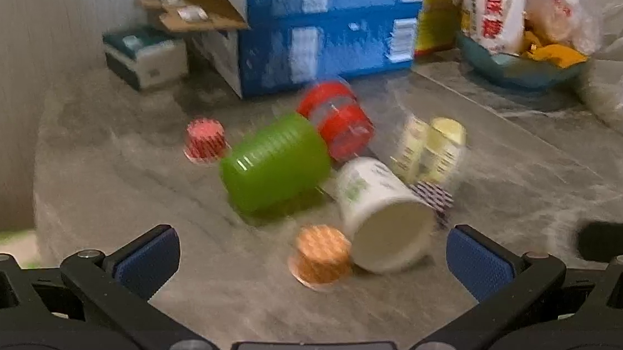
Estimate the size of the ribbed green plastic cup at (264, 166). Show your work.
Physical span ~ 9.4 cm
Opposite edges: (225, 185), (323, 140)
Span in pixels = sqrt((323 - 225)**2 + (185 - 140)**2) = 108 px
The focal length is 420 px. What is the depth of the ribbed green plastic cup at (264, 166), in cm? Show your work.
Depth = focal length * physical span / span in pixels = 420 * 9.4 / 108 = 36.6 cm
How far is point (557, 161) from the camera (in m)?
0.456
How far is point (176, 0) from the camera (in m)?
0.597
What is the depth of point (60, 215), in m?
0.346
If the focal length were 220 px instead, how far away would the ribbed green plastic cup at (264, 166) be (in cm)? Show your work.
Depth = focal length * physical span / span in pixels = 220 * 9.4 / 108 = 19.1 cm
